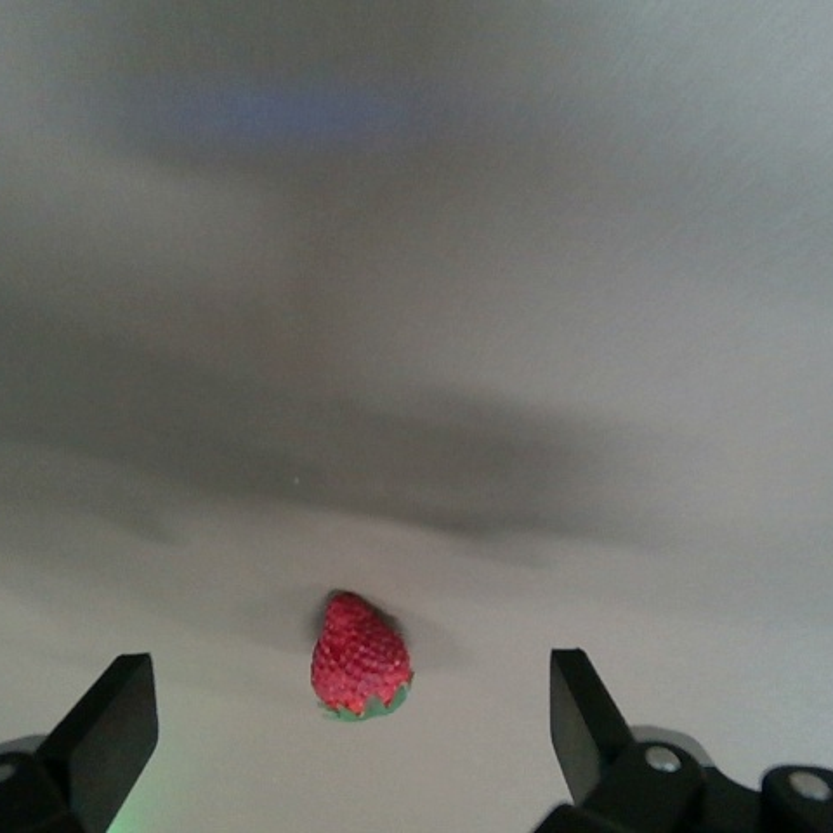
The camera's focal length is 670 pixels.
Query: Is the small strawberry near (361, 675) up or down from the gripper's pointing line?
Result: down
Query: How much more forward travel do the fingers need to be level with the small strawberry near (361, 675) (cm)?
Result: around 3.5 centimetres
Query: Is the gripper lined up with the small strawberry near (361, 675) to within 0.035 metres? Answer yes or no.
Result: yes
